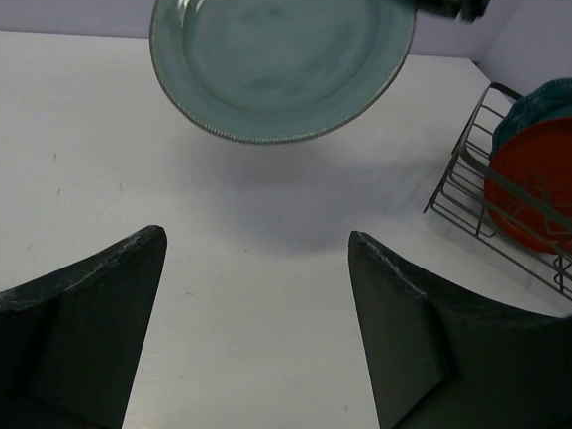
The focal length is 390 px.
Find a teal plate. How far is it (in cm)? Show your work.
Pixel: (273, 53)
Endpoints: (150, 48), (408, 48)
Span in pixels = 408 − 150 = 258 px
Physical span ≈ 20.2 cm
Depth = focal length × physical span / span in pixels = 390 × 20.2 / 258 = 30.5 cm
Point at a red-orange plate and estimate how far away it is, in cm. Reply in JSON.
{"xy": [543, 159], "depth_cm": 48.1}
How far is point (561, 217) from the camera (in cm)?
41.0
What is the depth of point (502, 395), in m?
0.055
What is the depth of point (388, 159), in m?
0.568
